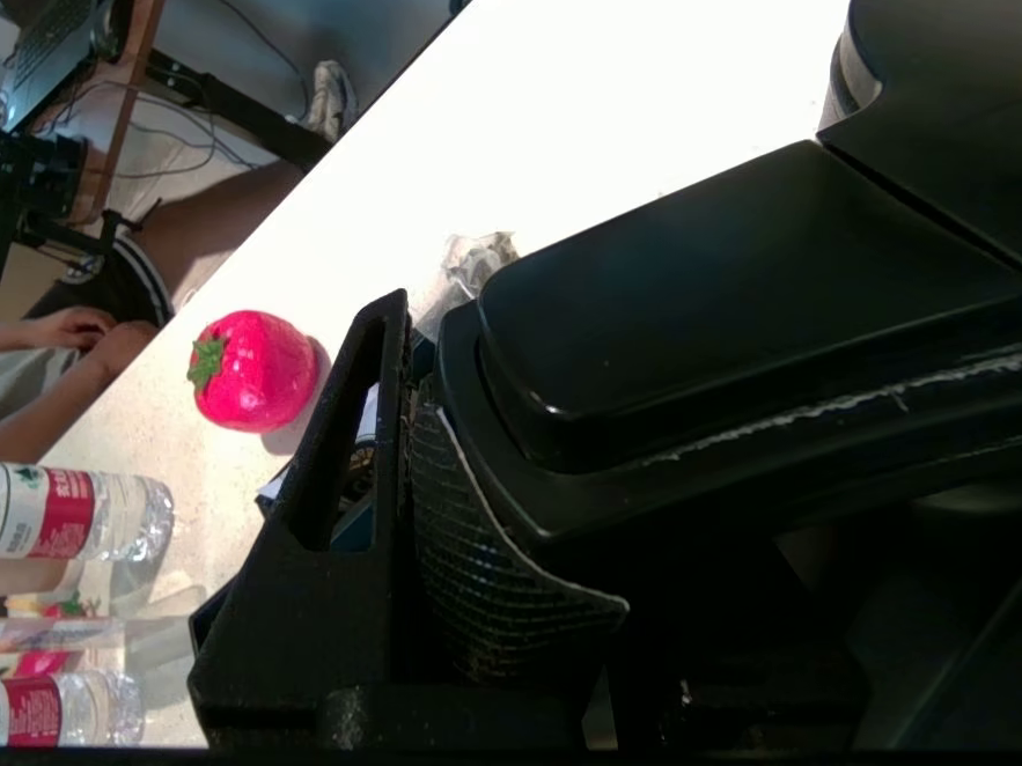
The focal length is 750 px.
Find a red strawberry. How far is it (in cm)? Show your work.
Location: (252, 370)
Edge pixels: (239, 432), (269, 313)
Span in the image = √((269 − 239)² + (432 − 313)²) = 123 px
Physical span ≈ 7.5 cm
Depth = focal length × physical span / span in the image = 750 × 7.5 / 123 = 45.7 cm
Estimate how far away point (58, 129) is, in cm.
111.8
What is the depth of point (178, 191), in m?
1.391
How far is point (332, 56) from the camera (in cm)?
174.1
